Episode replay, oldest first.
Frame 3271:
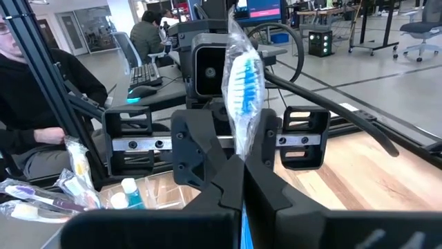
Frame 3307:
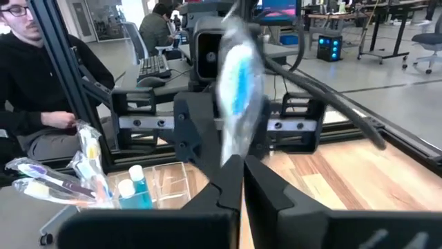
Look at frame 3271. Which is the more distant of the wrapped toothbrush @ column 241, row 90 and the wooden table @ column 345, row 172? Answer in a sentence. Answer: From the camera's viewpoint, the farther of the wrapped toothbrush @ column 241, row 90 and the wooden table @ column 345, row 172 is the wooden table.
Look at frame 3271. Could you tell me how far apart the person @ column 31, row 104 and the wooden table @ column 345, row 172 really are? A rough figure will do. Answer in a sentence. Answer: The person @ column 31, row 104 and the wooden table @ column 345, row 172 sit about 49 in from each other.
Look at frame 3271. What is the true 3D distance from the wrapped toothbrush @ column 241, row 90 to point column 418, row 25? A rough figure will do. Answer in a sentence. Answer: In the real scene, the wrapped toothbrush @ column 241, row 90 and point column 418, row 25 are separated by 185 in, point to point.
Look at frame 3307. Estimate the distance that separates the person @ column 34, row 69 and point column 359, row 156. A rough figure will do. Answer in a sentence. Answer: Going straight from the person @ column 34, row 69 to point column 359, row 156 covers 50 in.
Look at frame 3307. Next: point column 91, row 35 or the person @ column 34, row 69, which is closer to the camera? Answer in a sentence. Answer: Weighing point column 91, row 35 against the person @ column 34, row 69 for camera distance, the nearer is the person @ column 34, row 69.
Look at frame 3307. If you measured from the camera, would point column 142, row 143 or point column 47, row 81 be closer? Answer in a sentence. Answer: Between point column 47, row 81 and point column 142, row 143, the nearer to the camera turns out to be point column 142, row 143.
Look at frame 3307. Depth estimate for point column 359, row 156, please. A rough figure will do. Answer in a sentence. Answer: Point column 359, row 156 has a depth from the camera of 21 in.
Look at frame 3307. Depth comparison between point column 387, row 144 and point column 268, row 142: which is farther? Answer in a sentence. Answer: Between point column 268, row 142 and point column 387, row 144, the one that lies farther from the camera is point column 387, row 144.
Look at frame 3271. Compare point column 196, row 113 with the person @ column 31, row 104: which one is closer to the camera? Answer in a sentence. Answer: The nearer to the camera, of point column 196, row 113 and the person @ column 31, row 104, is point column 196, row 113.
